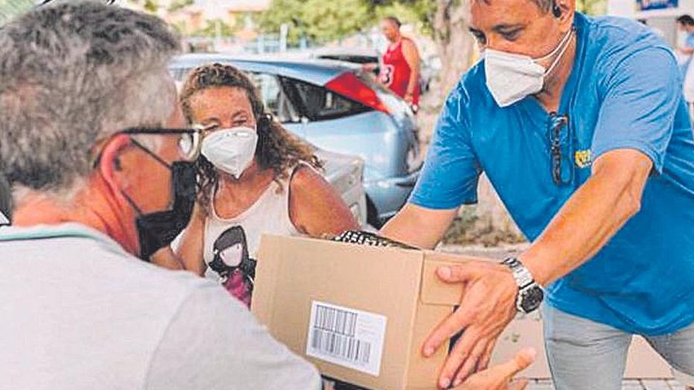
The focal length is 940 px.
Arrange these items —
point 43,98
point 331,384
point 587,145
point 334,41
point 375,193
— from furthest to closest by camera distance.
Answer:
1. point 334,41
2. point 375,193
3. point 587,145
4. point 331,384
5. point 43,98

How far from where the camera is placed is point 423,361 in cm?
177

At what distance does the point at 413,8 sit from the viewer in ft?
71.7

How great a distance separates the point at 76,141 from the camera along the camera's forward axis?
1.44 meters

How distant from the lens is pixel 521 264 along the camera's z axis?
207 centimetres

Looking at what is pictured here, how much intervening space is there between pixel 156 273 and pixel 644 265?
1.66 m

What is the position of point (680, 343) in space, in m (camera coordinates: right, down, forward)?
(1.01, 0.45, 2.81)

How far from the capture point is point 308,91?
7319 millimetres

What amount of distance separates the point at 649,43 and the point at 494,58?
1.36 ft

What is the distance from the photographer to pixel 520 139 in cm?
263

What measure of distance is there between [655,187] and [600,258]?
0.25 m

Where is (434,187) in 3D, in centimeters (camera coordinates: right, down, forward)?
(26, -2, 279)

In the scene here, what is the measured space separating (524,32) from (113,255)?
1.39 m

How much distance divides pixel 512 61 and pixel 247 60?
5340mm

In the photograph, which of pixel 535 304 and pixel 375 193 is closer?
pixel 535 304

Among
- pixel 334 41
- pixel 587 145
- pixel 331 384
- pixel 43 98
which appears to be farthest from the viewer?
pixel 334 41

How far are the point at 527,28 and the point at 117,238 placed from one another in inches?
52.2

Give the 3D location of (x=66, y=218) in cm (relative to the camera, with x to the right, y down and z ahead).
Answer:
(-44, 4, 149)

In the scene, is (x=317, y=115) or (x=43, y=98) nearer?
(x=43, y=98)

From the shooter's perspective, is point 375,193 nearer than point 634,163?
No

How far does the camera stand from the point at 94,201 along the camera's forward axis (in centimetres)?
150

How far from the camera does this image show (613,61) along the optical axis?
8.00 ft

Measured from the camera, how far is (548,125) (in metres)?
2.59
